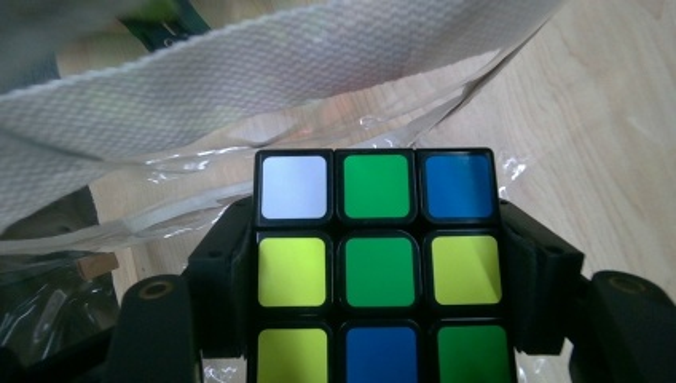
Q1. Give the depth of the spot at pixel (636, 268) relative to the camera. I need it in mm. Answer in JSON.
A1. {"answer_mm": 233}

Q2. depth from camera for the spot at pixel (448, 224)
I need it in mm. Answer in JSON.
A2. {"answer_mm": 81}

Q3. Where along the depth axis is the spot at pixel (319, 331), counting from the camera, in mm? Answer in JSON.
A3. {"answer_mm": 75}

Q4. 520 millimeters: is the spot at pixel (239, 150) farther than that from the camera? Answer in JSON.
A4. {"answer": false}

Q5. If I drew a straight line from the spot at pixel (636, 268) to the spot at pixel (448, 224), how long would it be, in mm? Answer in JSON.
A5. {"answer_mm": 238}

